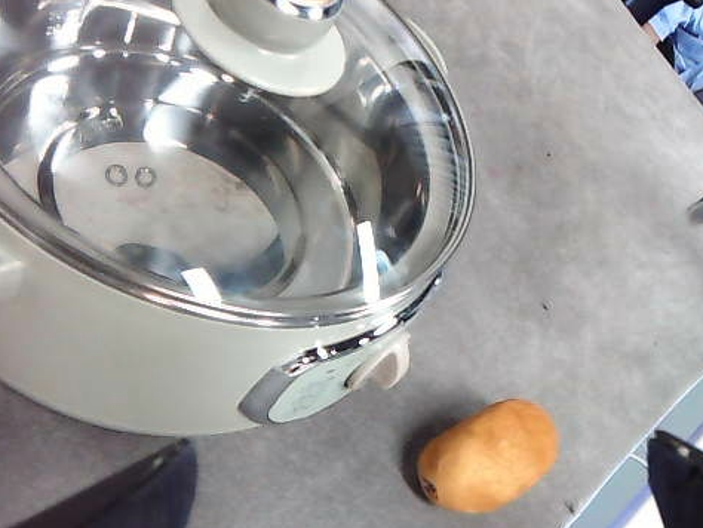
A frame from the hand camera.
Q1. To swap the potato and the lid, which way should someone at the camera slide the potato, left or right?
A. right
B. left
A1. B

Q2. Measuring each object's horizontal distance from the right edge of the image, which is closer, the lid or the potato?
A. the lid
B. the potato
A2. B

